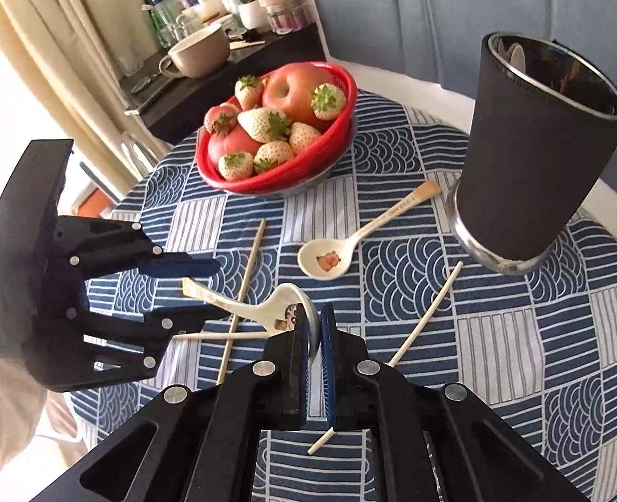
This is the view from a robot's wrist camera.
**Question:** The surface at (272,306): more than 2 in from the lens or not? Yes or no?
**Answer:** Yes

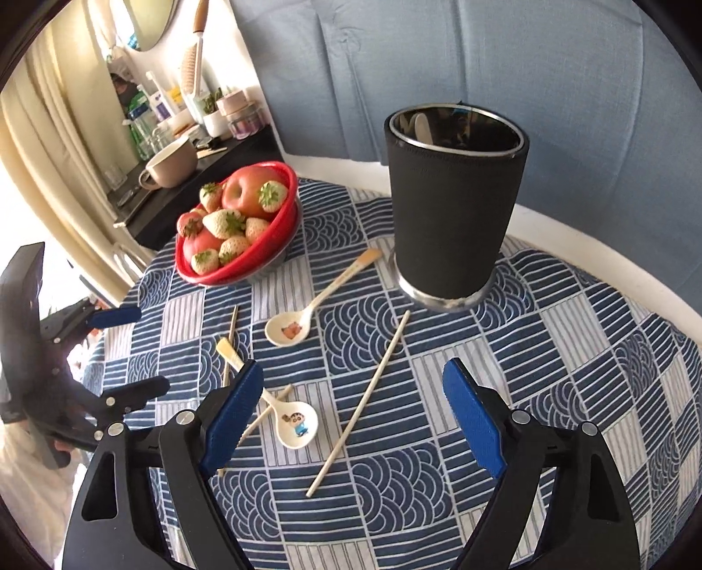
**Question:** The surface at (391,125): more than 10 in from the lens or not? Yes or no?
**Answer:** No

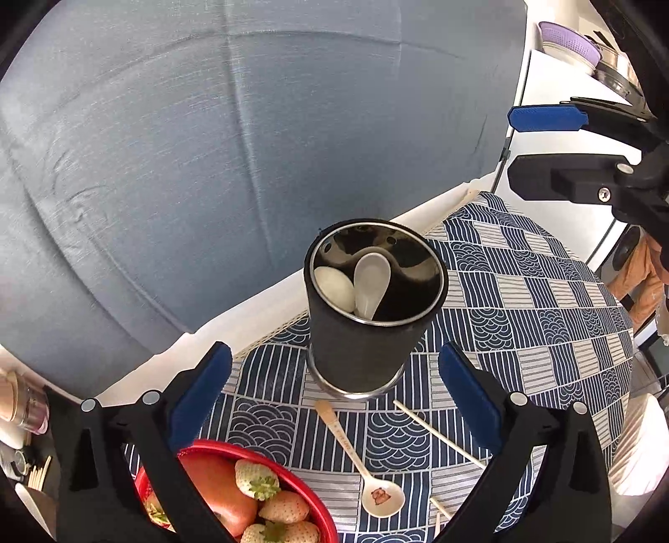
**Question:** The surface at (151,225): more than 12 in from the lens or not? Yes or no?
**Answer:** No

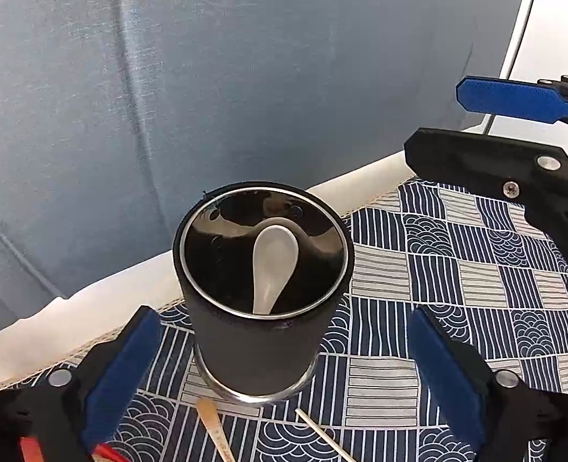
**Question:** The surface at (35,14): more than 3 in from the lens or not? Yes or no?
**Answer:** Yes

